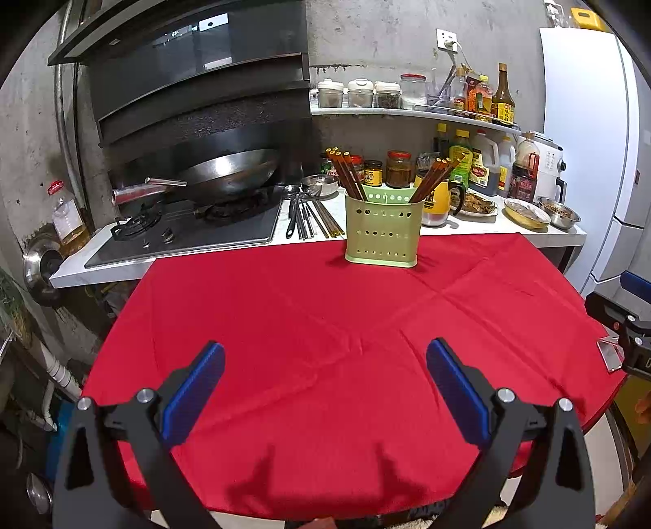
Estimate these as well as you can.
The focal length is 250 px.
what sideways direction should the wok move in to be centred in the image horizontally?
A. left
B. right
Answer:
B
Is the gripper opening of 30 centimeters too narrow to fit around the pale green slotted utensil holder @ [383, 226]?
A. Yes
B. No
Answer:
B
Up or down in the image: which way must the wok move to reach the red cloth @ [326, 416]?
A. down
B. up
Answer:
A
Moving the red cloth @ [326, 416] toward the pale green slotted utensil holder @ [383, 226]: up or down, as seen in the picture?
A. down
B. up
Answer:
B
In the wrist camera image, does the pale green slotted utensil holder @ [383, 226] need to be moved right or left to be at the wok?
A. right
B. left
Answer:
B
